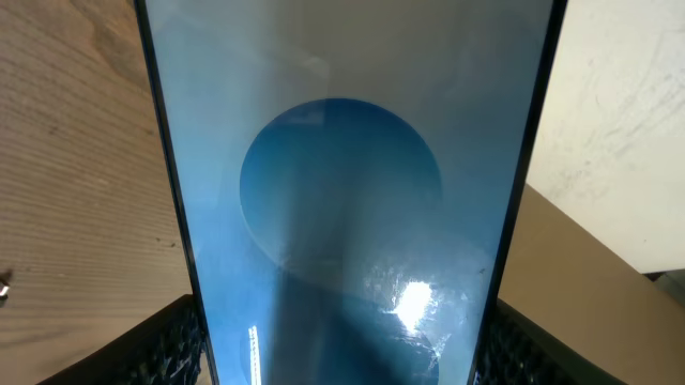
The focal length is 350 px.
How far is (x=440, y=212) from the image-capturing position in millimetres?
75

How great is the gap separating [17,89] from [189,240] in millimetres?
108

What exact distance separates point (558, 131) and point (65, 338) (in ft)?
2.303

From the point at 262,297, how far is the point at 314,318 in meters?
0.014

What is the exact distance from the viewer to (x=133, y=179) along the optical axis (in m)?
0.190

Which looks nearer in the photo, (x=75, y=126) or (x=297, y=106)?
(x=297, y=106)

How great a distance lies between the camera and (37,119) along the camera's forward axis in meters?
0.139

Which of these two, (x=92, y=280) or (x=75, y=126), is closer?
(x=75, y=126)

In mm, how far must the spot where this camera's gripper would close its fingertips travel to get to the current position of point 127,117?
141

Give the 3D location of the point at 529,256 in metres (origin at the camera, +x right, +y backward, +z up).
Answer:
(0.438, -0.823, -0.150)

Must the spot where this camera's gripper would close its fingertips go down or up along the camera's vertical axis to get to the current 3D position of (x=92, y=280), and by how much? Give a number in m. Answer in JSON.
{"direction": "down", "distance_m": 0.024}

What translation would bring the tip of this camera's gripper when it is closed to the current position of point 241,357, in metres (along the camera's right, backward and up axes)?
(-0.028, -0.002, -0.013)

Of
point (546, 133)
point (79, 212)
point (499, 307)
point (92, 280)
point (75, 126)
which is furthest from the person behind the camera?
point (546, 133)

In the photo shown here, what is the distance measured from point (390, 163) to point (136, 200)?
0.185 meters

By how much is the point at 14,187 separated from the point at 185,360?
0.136 m

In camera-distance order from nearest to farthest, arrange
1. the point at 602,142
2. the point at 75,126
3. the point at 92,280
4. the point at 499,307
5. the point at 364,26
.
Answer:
the point at 364,26 < the point at 499,307 < the point at 75,126 < the point at 92,280 < the point at 602,142

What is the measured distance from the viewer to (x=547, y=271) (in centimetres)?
80.1

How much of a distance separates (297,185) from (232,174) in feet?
0.046

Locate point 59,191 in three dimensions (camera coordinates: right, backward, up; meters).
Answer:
(-0.139, -0.167, 0.001)

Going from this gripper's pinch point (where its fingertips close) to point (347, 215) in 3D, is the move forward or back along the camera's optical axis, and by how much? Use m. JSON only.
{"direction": "back", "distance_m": 0.019}

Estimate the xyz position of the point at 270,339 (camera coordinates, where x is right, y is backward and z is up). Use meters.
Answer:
(-0.020, -0.093, -0.039)

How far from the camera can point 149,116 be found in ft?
0.556

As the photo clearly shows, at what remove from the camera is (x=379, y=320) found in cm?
8.6

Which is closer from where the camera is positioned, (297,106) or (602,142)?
(297,106)

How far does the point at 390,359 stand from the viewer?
0.092m

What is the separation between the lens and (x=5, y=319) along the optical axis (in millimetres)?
202

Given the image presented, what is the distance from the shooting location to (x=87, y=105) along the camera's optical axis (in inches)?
5.81
